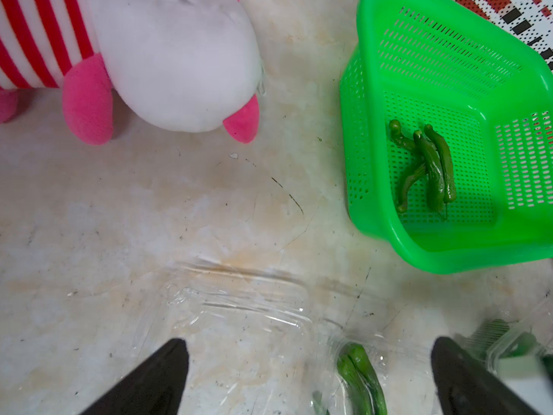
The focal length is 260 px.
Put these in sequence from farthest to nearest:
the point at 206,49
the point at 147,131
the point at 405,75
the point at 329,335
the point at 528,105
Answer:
the point at 528,105 → the point at 405,75 → the point at 329,335 → the point at 147,131 → the point at 206,49

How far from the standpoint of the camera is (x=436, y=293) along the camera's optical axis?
31.4 cm

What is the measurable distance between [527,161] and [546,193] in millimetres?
53

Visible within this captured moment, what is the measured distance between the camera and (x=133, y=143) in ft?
0.738

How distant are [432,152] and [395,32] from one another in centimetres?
14.1

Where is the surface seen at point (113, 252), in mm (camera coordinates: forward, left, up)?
(209, 120, -31)

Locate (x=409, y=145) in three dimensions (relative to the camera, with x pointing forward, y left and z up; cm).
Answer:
(31.9, -17.7, 7.7)

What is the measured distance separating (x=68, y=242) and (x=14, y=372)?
7.8 cm

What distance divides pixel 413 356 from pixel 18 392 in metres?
0.343

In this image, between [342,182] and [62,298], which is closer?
[62,298]

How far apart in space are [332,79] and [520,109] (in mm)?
327

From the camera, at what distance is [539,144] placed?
34.6cm

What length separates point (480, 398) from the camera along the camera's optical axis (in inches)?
2.44

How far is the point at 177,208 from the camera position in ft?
0.749

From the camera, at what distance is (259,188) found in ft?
0.835

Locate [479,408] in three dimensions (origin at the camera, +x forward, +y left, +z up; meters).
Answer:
(0.063, -0.055, -0.051)

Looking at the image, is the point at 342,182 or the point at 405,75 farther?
the point at 405,75

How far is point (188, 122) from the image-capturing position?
192mm

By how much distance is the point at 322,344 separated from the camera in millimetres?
252

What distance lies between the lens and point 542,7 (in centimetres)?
36.0

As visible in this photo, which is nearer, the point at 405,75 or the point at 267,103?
the point at 267,103

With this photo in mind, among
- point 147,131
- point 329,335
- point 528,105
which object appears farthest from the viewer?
point 528,105

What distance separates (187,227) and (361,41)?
20.6cm
